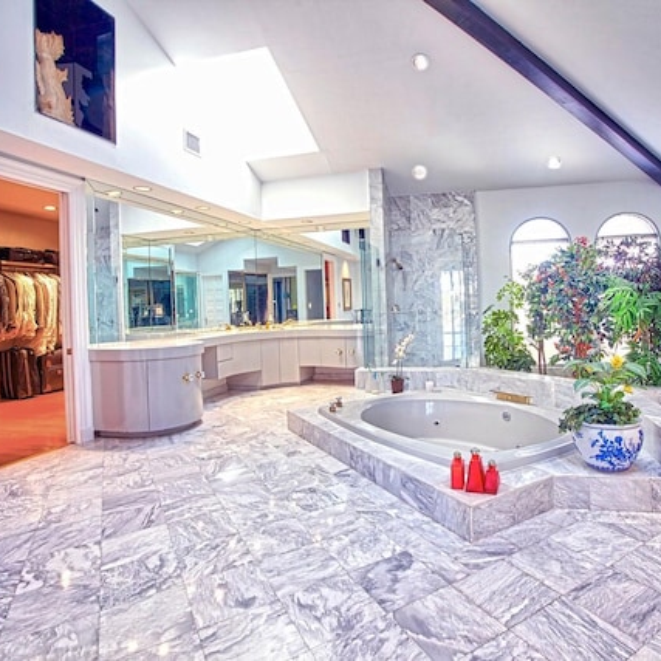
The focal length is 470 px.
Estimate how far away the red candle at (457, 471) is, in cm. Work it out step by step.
Opposite edges: (457, 451), (457, 490)
Physical size ≈ 19.9 cm
Apparent size = 490 − 451 = 39 px
Distance from the camera = focal length × physical size / apparent size = 470 × 19.9 / 39 = 239.8 cm
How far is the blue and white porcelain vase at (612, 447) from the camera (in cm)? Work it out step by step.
Opposite edges: (574, 443), (643, 443)
Physical size ≈ 37.6 cm
Apparent size = 643 − 574 = 69 px
Distance from the camera = focal length × physical size / apparent size = 470 × 37.6 / 69 = 256.1 cm
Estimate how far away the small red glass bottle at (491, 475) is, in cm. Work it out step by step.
Opposite edges: (492, 460), (491, 494)
Physical size ≈ 16.8 cm
Apparent size = √((492 − 491)² + (494 − 460)²) = 34 px
Distance from the camera = focal length × physical size / apparent size = 470 × 16.8 / 34 = 232.2 cm
